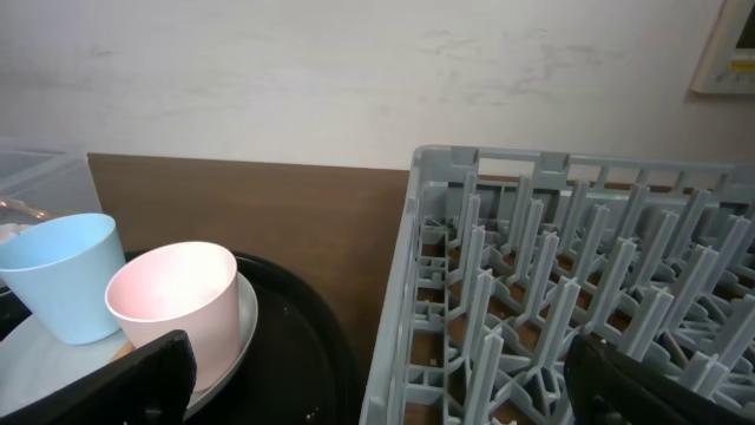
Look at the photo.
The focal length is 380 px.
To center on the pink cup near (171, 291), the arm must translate left.
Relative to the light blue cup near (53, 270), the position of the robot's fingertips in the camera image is lower.
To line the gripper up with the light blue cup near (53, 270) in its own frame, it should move 214 millimeters left and 69 millimeters down.
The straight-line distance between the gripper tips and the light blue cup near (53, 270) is 265 millimeters.
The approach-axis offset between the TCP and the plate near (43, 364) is 139 millimeters.
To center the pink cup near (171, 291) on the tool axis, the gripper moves 148 millimeters left and 95 millimeters down.
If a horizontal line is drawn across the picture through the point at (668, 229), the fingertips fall below it.
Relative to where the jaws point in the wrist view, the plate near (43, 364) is 152 millimeters down.
